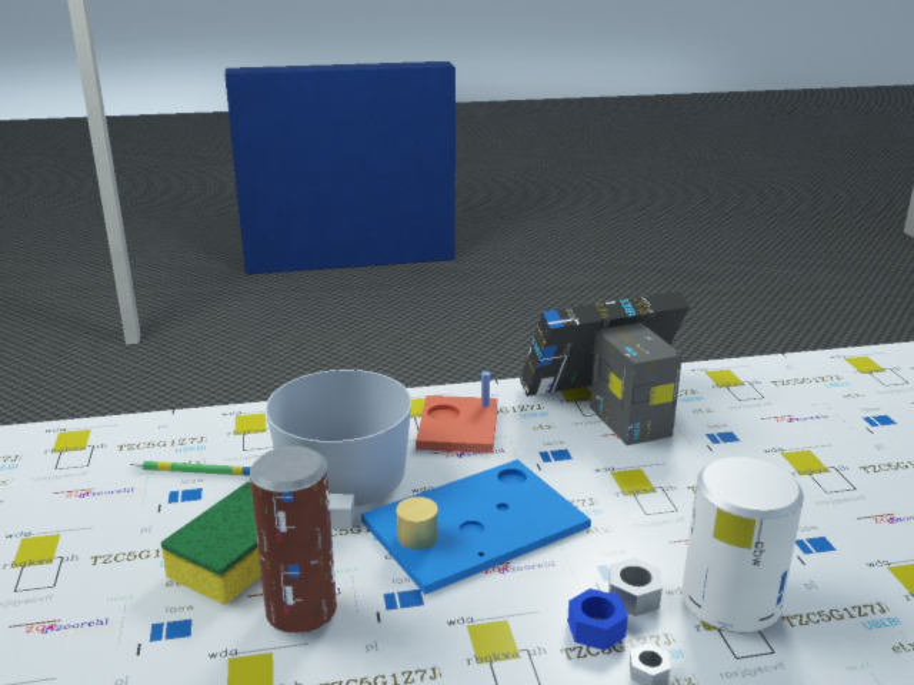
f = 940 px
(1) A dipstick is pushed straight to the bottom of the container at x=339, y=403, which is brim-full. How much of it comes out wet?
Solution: approximately 7.1 centimetres
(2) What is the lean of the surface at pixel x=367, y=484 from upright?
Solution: approximately 6°
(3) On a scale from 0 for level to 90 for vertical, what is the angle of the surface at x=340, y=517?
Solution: approximately 90°
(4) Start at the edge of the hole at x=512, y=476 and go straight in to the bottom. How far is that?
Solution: approximately 0.7 centimetres
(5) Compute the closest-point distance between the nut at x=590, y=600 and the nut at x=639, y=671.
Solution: approximately 2.0 centimetres
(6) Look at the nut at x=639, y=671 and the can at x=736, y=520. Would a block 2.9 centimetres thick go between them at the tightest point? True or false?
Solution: true
